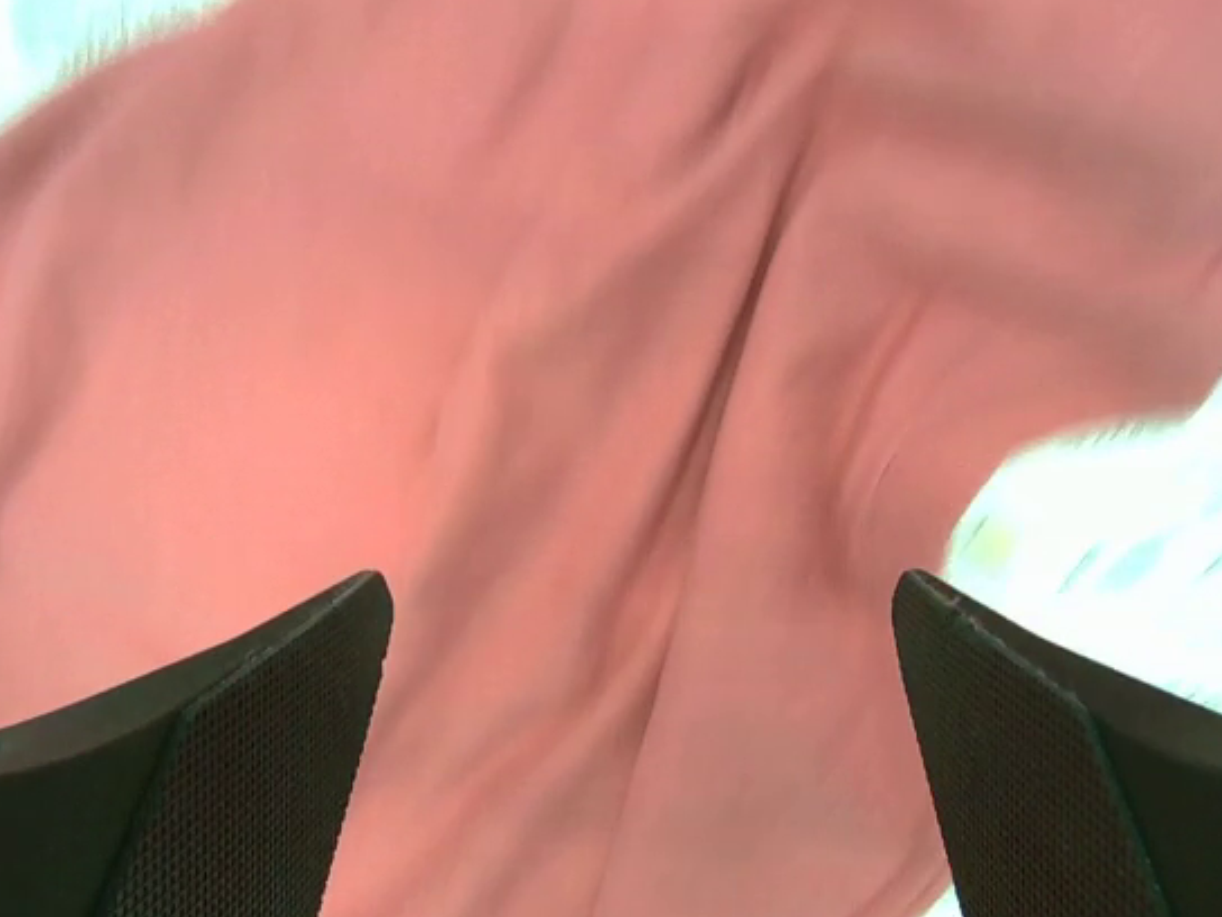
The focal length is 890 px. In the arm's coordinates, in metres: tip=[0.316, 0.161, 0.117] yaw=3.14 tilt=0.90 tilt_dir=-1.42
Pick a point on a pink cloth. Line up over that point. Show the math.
Pink cloth: at (614, 286)
Where the gripper would land: (714, 548)
Gap right in the image ≈ -0.028 m
Gap up in the image ≈ 0.076 m
Image right, in the arm's axes = (cos(yaw), sin(yaw)) = (cos(3.14), sin(3.14)) = (-1.000, 0.002)
Image up, in the arm's axes = (-sin(yaw), cos(yaw)) = (-0.002, -1.000)
Move = gap right * image right + gap up * image up = -0.028 * (-1.000, 0.002) + 0.076 * (-0.002, -1.000) = (0.028, -0.076) m
Target = tip + move = (0.316, 0.161) + (0.028, -0.076) = (0.344, 0.085) m
Length of the move = sqrt(0.028^2 + (-0.076)^2) = 0.081 m
Lined up to begin with (within 0.02 m)? 0.081 >= 0.02, so no
